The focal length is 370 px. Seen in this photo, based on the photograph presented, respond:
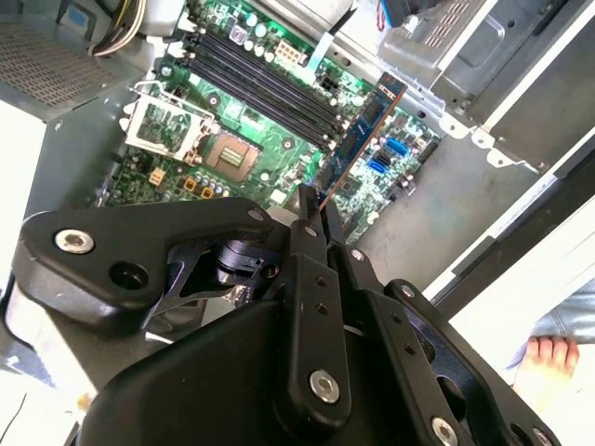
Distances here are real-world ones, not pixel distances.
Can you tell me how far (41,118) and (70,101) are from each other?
1.31 inches

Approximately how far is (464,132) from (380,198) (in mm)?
181

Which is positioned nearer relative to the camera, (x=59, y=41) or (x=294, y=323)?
(x=294, y=323)

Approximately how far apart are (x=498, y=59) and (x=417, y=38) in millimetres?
124

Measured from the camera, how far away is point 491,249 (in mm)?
215

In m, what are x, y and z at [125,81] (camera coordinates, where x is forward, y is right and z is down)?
(0.279, -0.131, -0.108)

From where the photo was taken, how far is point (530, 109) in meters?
0.261

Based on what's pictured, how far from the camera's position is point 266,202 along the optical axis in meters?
0.370

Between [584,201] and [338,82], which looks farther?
[338,82]

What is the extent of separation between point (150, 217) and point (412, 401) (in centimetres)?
6.8

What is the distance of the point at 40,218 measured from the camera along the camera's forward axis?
0.069 m

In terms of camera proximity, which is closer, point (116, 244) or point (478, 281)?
point (116, 244)

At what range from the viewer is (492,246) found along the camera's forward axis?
0.708 feet

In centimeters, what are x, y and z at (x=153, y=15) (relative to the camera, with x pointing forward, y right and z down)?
(29.0, -11.4, -16.5)

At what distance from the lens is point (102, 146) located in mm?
296

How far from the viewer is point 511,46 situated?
30.7 centimetres

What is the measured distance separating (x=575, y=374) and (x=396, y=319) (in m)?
0.901

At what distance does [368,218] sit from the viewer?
38.0 centimetres

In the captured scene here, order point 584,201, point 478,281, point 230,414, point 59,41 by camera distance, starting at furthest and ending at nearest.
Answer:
point 59,41 > point 478,281 > point 584,201 > point 230,414

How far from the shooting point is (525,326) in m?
0.718

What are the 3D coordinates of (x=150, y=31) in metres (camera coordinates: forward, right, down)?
(0.295, -0.118, -0.155)

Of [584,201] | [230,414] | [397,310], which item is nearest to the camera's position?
[230,414]

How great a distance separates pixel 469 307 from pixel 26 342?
0.767 ft
